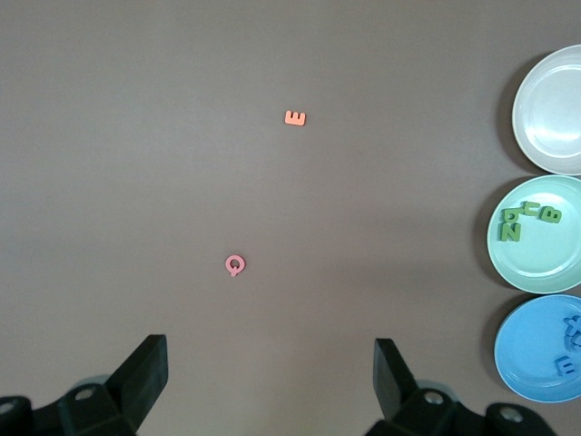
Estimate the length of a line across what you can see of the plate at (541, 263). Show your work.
Actual span ≈ 19.4 cm
Opposite edges: (534, 178), (534, 292)
Span in the image = 292 − 178 = 114 px
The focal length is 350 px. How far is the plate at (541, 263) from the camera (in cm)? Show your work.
Distance = focal length × actual span ÷ span in the image = 350 × 19.4 ÷ 114 = 59.6 cm
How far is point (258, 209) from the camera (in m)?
0.61
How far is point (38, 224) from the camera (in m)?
0.63
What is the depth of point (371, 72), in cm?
57.2
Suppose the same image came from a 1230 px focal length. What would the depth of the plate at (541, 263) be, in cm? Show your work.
Distance = focal length × actual span ÷ span in the image = 1230 × 19.4 ÷ 114 = 209.3 cm
